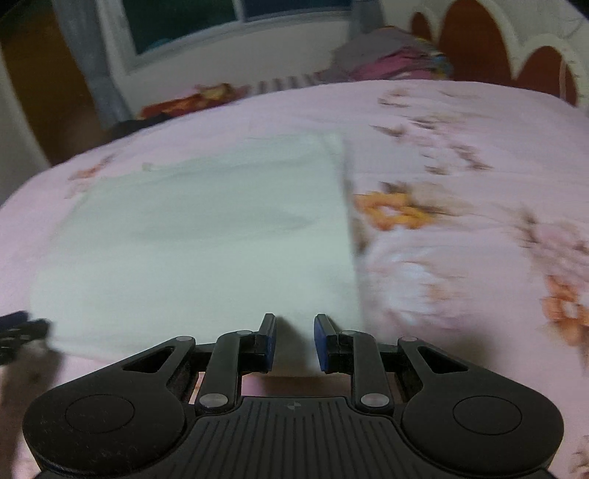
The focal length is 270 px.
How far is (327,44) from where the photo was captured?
4.680 ft

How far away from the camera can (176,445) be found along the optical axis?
41mm

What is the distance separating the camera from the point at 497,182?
0.750 ft

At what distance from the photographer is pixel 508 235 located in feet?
0.606

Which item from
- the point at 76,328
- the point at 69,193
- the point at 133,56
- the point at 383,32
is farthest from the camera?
the point at 133,56

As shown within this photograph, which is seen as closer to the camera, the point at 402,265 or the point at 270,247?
the point at 402,265

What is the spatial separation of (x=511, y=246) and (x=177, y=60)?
6.773ft

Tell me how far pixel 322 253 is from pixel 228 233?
0.083 metres

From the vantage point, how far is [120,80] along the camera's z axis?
139.6cm

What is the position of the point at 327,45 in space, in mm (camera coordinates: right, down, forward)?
(215, -1395, 1429)

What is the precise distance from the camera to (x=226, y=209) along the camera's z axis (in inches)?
9.82

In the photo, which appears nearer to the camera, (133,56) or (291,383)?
(291,383)

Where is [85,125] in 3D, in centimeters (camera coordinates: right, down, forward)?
(-165.6, -103.1, 152.0)

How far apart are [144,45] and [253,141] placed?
1.918 metres

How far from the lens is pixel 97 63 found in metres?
1.164

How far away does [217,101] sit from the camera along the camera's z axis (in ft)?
3.546

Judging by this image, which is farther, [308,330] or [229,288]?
[229,288]

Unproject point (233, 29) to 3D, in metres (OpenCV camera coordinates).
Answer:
(-0.406, -1.486, 1.323)

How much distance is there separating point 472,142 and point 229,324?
1.171 ft

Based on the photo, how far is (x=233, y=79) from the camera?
1565 mm

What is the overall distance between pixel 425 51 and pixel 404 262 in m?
1.373

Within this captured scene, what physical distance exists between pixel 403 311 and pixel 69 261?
349 mm

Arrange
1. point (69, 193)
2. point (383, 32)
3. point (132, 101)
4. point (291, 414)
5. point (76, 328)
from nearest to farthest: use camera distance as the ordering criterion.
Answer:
point (291, 414), point (76, 328), point (69, 193), point (383, 32), point (132, 101)
